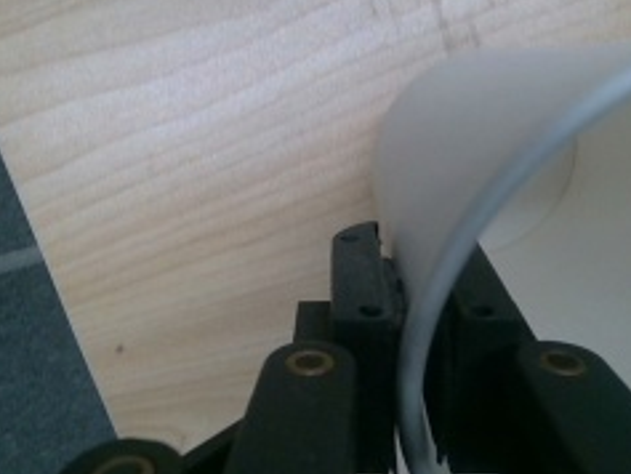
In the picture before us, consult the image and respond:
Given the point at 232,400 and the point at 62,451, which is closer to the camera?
the point at 232,400

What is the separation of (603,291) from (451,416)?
11.0 cm

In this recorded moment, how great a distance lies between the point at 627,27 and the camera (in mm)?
177

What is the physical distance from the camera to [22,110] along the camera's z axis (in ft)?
0.633

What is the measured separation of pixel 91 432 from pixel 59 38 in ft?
3.220

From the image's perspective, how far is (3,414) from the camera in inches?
40.51

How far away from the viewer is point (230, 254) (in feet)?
0.644

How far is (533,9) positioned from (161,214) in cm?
13.7

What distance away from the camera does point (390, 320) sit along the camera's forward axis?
78 mm

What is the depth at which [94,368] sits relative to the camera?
0.206m

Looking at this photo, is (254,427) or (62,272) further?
(62,272)

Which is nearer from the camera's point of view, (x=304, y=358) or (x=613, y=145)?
(x=304, y=358)

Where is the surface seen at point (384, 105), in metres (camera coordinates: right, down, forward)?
(0.022, -0.042, 0.186)

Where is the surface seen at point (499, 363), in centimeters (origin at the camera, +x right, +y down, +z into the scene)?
(2.5, 1.7, 7.7)

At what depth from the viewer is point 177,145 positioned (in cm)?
19.1

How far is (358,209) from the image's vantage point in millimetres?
191

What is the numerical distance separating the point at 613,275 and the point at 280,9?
130 millimetres

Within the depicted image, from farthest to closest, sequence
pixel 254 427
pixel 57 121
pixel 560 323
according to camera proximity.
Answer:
1. pixel 57 121
2. pixel 560 323
3. pixel 254 427

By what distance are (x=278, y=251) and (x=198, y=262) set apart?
0.090 feet

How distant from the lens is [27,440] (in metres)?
1.035

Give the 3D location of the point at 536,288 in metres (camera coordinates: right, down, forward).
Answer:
(0.069, 0.016, 0.177)

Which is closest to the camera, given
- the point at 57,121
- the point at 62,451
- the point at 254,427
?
the point at 254,427
